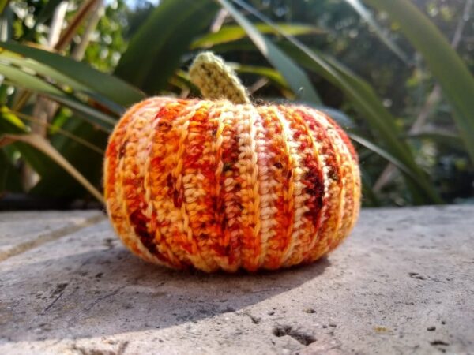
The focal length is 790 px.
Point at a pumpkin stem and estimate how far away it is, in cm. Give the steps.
Position in the image: (216, 79)
Edges: (193, 61), (248, 102)
Apparent size = sqrt((248 - 193)**2 + (102 - 61)**2) = 69 px
True size ~ 2.7 cm
Depth = focal length * true size / apparent size = 790 * 2.7 / 69 = 30.9 cm
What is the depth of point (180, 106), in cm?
29.4
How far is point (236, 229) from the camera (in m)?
0.276
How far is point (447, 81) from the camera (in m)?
0.387
